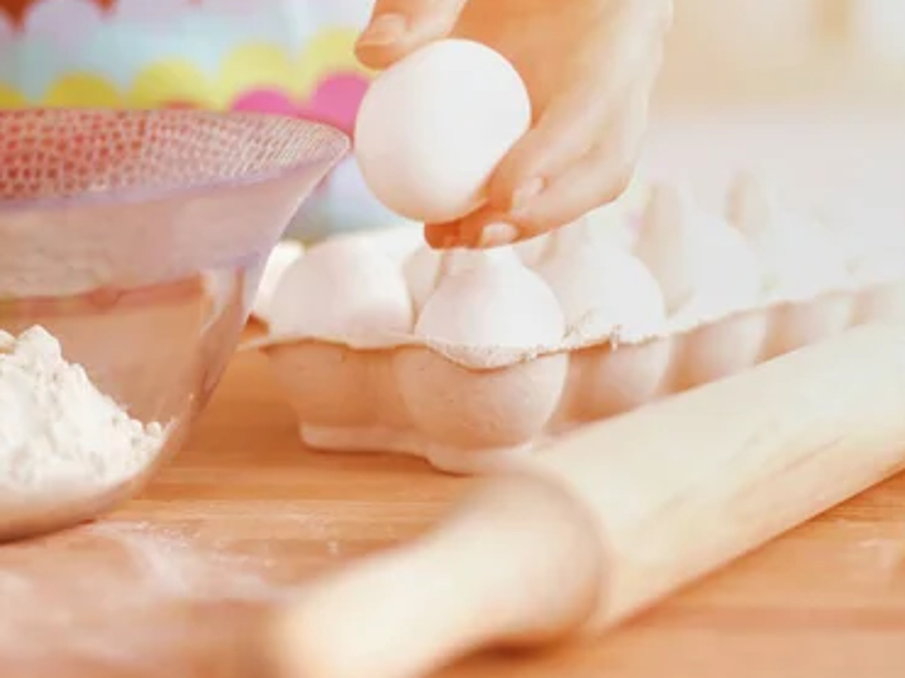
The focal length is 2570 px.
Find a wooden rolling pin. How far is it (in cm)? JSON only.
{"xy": [635, 513], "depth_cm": 62.3}
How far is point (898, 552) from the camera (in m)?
0.695
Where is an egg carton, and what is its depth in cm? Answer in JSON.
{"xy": [554, 323], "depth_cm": 77.5}
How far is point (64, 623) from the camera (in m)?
0.646
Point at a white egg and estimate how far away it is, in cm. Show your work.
Position in the image: (440, 128)
Opposite edges: (384, 203), (496, 52)
Size in pixels = sqrt((496 - 384)^2 + (203 - 52)^2) = 188 px
Actual size ≈ 5.3 cm
Distance = focal length * actual size / size in pixels = 2570 * 5.3 / 188 = 72.5 cm
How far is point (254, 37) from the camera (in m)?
1.055
